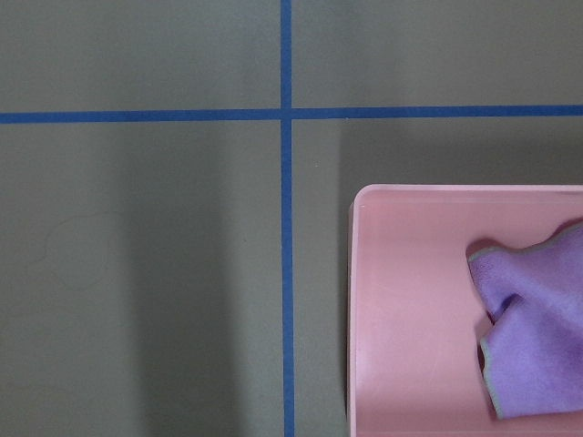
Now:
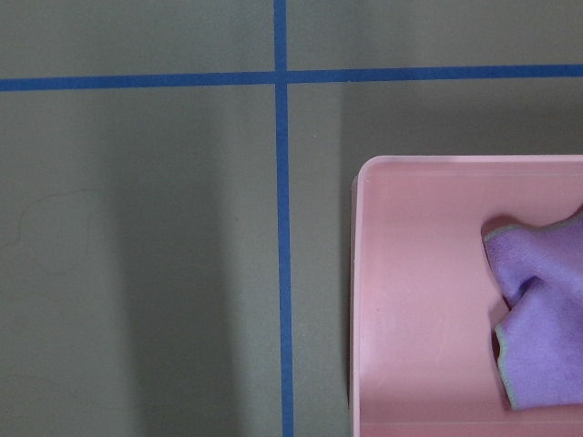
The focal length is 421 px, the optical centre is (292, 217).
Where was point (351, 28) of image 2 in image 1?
[348, 72]
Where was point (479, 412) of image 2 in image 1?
[467, 422]
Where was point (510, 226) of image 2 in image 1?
[492, 248]
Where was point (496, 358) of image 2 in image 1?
[481, 369]
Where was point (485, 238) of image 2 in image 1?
[469, 258]
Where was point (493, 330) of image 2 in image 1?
[478, 343]
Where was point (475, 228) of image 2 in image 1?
[460, 250]
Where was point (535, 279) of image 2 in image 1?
[515, 296]
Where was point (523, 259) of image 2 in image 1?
[503, 277]
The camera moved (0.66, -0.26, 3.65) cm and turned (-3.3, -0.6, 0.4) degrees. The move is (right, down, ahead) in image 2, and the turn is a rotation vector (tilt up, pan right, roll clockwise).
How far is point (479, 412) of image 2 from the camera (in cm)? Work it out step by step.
Same point in image 1: (467, 422)
Lens distortion: small
Without the rotation = (467, 422) rotated by (3.3, 0.6, -0.4) degrees = (469, 392)
Disparity in y = 392 - 412 = -20 px
Pixels from centre = 392 - 217 = 175 px
Depth = (focal length × move down - pixels from centre × move ahead) / disparity = (421 × (-0.26) - 175 × 3.65) / (-20) = (-109.46 - 638.75) / (-20) = -748.21 / (-20) = 37.4 cm
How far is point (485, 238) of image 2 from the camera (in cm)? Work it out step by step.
Same point in image 1: (469, 258)
Lens distortion: small
Without the rotation = (469, 258) rotated by (3.3, 0.6, -0.4) degrees = (474, 233)
Disparity in x = 474 - 485 = -11 px
Pixels from centre = 474 - 292 = 182 px
Depth = (focal length × move right - pixels from centre × move ahead) / disparity = (421 × 0.66 - 182 × 3.65) / (-11) = (277.86 - 664.3) / (-11) = -386.44 / (-11) = 35.1 cm
